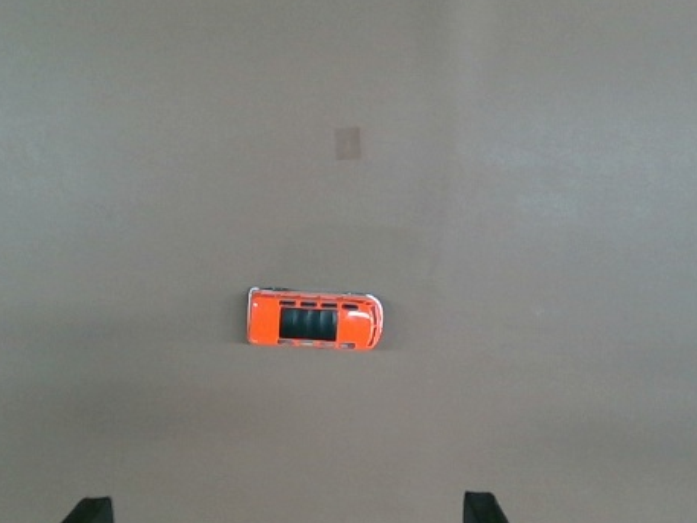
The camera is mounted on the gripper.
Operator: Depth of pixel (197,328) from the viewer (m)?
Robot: 0.56
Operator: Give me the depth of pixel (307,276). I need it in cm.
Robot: 57
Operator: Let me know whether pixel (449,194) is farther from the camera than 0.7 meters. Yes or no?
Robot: No
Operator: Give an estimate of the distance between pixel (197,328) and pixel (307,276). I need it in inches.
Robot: 5
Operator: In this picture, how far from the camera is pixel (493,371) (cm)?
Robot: 58
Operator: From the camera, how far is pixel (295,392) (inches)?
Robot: 22
